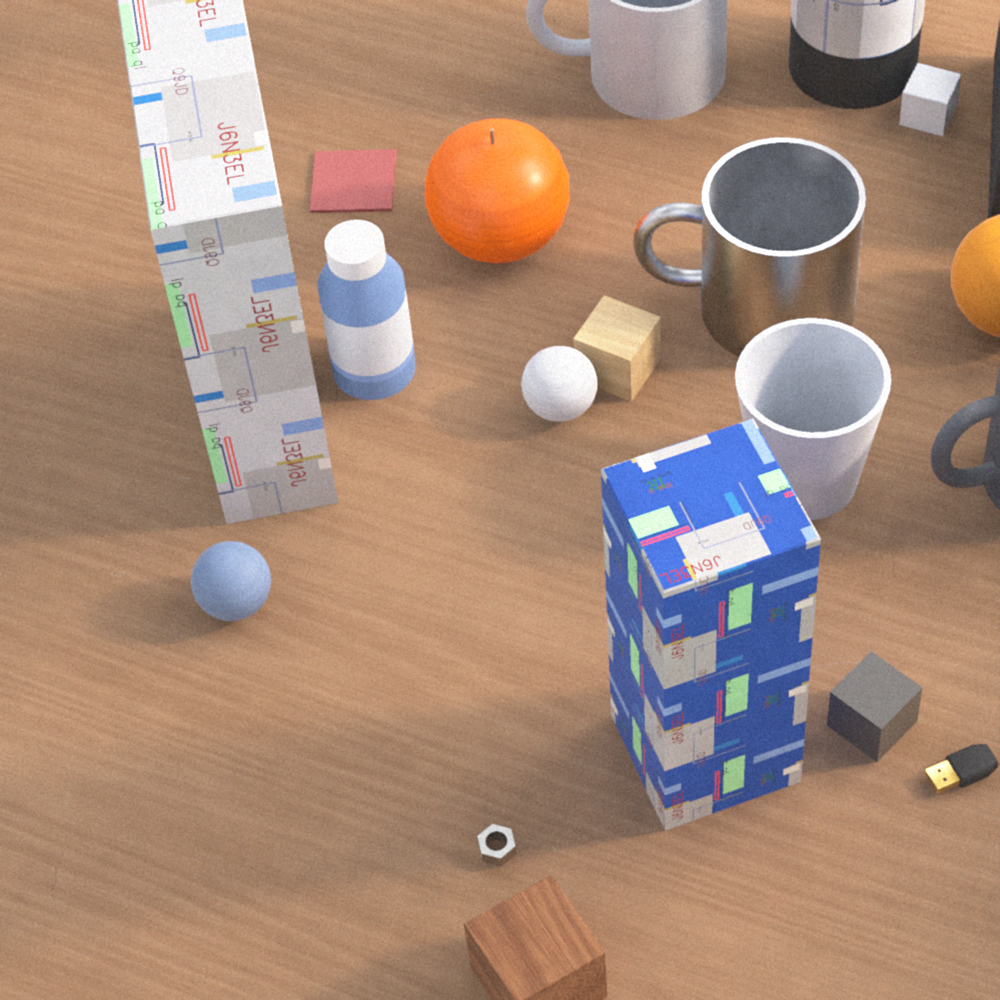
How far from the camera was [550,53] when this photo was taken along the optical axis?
1.437 meters

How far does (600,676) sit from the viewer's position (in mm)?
1172

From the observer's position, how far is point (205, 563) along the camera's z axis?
1181 millimetres

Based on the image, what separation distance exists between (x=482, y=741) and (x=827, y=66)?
470 millimetres

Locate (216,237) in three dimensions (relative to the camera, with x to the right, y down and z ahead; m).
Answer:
(-0.127, -0.118, 1.073)

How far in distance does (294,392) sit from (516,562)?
14.6cm

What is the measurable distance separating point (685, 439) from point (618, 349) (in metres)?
0.059

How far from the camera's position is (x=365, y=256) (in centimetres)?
121.1

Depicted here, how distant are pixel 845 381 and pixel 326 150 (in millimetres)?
366

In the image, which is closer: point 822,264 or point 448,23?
point 822,264

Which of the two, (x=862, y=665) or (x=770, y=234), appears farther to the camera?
(x=770, y=234)

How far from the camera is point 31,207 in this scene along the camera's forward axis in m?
1.386

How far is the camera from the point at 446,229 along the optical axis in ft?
4.279

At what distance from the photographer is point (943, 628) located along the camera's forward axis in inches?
46.33

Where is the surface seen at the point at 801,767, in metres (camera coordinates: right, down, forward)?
(0.141, 0.125, 1.118)

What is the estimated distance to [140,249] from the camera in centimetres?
136.1

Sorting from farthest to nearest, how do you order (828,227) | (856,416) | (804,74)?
(804,74) > (828,227) > (856,416)

